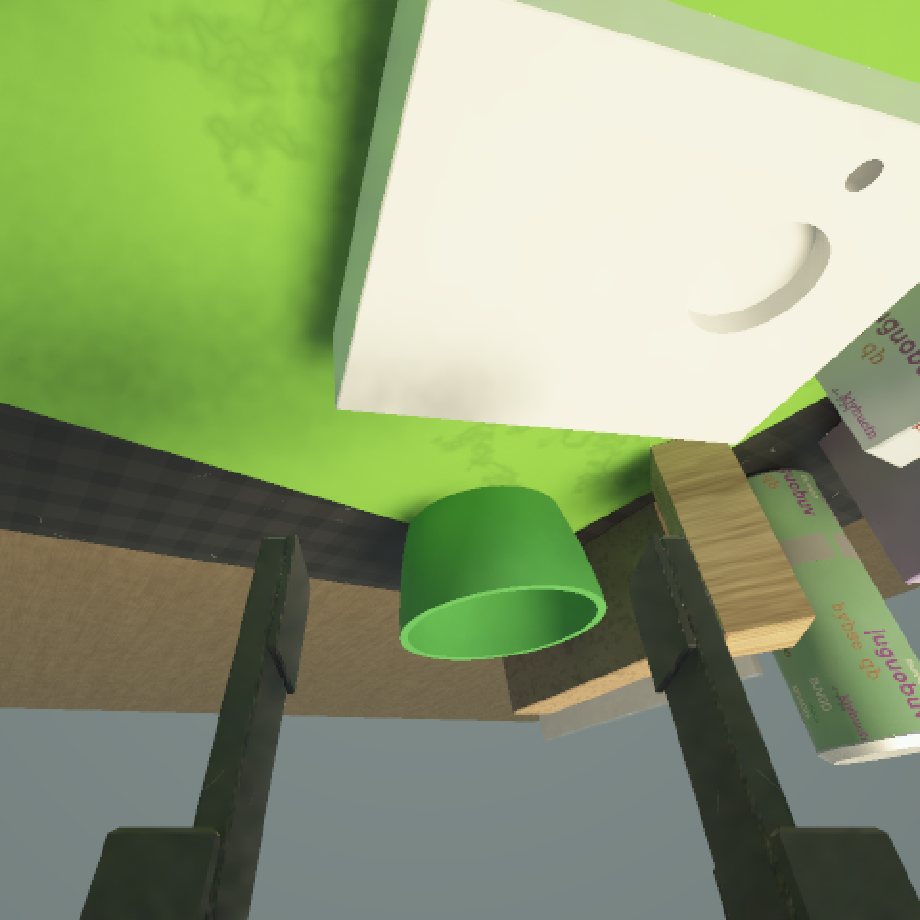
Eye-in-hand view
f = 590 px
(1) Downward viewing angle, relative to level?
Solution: approx. 34 deg
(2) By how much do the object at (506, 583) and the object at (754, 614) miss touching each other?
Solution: approx. 0.04 metres
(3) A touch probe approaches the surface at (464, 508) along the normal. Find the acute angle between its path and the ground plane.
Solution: approx. 14 deg
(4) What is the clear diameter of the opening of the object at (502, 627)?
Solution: approx. 0.09 metres
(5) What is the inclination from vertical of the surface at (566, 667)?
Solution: approx. 0 deg
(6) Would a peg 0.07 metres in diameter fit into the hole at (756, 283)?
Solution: no
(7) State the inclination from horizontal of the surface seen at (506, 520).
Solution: approx. 79 deg
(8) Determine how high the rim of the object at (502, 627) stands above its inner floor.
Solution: approx. 0.05 metres
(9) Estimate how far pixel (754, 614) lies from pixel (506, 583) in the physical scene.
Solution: approx. 0.09 metres
